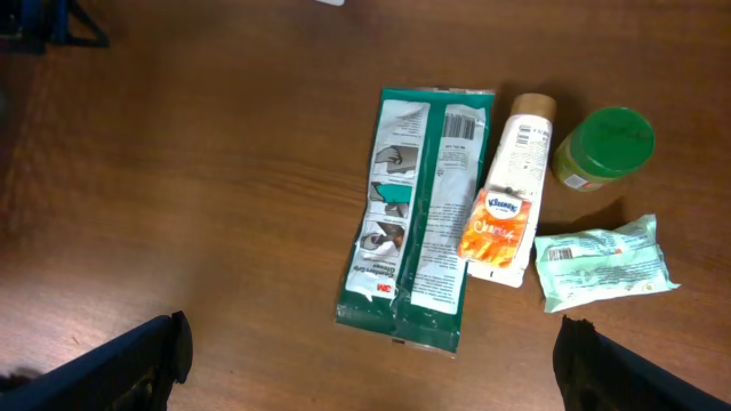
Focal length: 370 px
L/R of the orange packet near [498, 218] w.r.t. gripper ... right
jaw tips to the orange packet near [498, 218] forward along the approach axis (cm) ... 27.2
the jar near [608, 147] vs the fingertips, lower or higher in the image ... higher
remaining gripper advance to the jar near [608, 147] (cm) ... 27.1
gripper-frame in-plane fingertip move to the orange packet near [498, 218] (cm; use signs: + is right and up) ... (+13.9, -10.2)
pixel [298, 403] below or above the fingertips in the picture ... below
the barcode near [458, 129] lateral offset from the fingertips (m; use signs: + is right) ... +0.111
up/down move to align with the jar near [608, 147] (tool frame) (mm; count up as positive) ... -25
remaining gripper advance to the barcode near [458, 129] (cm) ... 36.5
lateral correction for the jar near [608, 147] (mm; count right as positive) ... +232
